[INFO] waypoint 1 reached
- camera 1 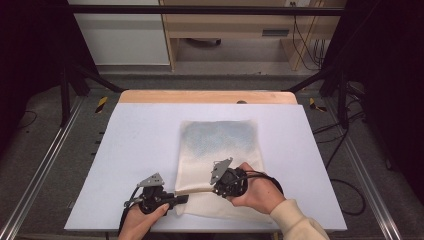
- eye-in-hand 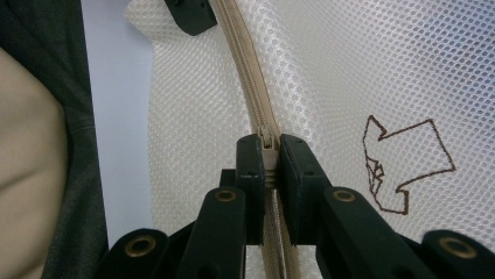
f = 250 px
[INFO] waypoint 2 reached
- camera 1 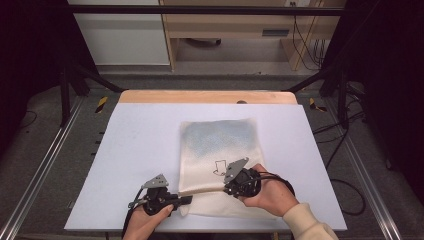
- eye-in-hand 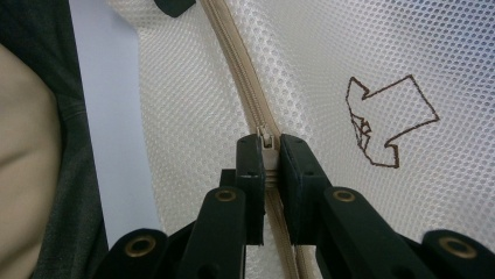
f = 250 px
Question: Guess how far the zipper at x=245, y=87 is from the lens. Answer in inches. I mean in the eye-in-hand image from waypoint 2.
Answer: Close to 4.1 inches.

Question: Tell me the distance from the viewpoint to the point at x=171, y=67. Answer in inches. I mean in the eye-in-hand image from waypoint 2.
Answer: Maybe 5.3 inches.

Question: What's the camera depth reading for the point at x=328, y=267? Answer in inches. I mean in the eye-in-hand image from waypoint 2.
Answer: The camera is 2.6 inches from the point at x=328, y=267.

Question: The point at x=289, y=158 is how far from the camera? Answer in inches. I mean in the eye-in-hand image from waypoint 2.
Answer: It's 3.3 inches away.

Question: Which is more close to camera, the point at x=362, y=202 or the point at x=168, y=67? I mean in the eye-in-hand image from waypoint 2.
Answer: Looks like the point at x=362, y=202.

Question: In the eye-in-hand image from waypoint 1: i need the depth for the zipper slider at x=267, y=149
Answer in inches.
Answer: It's roughly 3.8 inches from the lens.

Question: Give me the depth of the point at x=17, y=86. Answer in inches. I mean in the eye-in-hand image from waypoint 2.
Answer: Roughly 8.8 inches.

